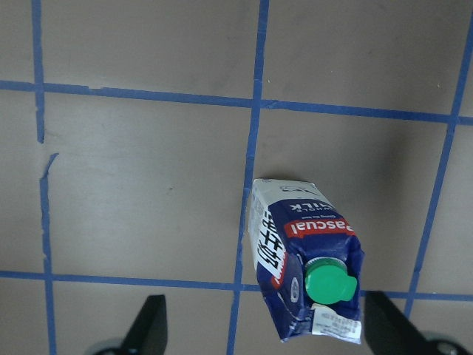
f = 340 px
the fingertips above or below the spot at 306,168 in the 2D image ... below
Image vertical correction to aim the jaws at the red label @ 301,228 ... up
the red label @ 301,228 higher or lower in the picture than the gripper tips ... higher
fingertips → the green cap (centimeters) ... 9.8
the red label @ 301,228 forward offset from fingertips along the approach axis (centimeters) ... 10.0
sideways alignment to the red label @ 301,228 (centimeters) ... right: 3.5
